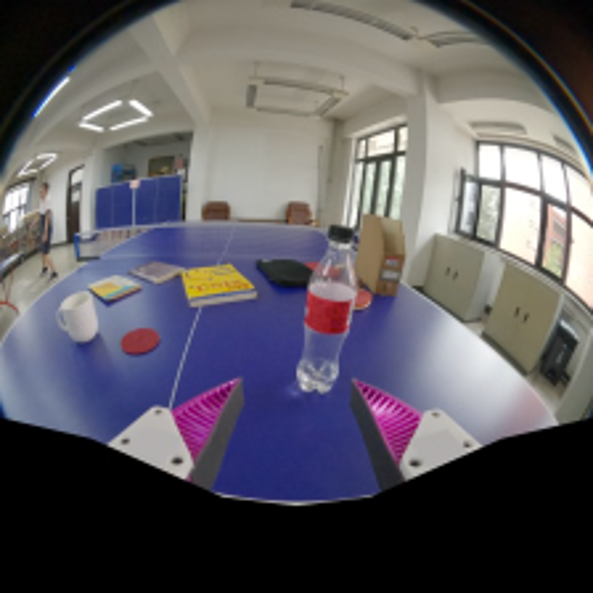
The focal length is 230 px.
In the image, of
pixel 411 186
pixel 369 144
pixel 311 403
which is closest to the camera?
pixel 311 403

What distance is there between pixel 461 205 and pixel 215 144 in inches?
224.12

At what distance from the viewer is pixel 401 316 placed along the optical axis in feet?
2.006

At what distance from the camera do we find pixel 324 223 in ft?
20.756

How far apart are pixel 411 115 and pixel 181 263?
11.876 feet

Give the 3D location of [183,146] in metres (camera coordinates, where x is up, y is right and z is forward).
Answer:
(5.311, -4.027, 6.218)

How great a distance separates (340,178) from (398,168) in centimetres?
220.9

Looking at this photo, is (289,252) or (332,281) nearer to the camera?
(332,281)

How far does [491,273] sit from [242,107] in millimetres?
6324

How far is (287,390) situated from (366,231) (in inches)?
27.28

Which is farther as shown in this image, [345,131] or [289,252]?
[345,131]

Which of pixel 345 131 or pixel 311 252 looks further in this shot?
pixel 345 131

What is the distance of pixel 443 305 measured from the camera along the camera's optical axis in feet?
8.603

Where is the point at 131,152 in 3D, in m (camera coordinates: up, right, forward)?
(5.386, -6.222, 5.536)

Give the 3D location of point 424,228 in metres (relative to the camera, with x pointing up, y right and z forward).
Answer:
(0.897, 1.720, 2.679)

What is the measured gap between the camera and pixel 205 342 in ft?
1.372

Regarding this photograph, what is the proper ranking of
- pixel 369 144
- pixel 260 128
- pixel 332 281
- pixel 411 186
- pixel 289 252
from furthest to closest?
pixel 260 128
pixel 369 144
pixel 411 186
pixel 289 252
pixel 332 281

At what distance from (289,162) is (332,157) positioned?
1.208 m

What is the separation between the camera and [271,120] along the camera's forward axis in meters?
4.751

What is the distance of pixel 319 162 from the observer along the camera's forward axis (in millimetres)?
5540

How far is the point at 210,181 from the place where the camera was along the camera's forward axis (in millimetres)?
5191

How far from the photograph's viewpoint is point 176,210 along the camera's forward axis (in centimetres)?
511.5

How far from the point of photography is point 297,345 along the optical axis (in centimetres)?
44.9
